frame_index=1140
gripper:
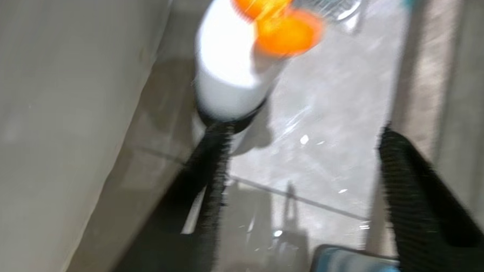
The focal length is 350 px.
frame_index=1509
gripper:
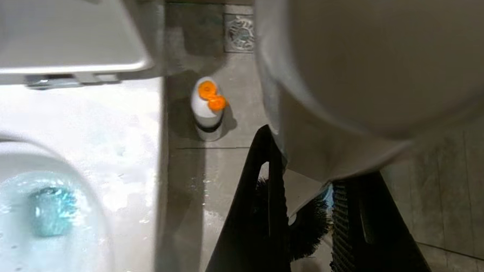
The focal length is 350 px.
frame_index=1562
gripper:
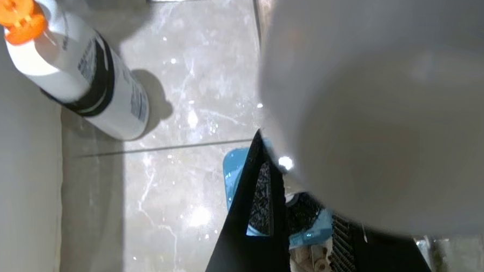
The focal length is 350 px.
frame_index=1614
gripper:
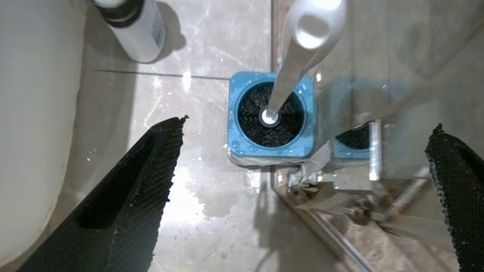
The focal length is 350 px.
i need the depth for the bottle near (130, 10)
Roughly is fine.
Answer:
440 mm
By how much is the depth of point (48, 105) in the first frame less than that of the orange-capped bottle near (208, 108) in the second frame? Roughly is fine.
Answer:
363 mm
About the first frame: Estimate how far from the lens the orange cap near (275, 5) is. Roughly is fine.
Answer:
164 mm
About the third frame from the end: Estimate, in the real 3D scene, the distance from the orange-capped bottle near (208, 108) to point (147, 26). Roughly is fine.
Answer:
270 mm
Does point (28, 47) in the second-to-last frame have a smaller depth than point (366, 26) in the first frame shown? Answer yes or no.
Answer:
yes
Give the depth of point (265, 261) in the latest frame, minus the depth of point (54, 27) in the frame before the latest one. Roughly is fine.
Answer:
262 mm
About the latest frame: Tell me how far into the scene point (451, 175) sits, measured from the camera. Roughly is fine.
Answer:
103 mm
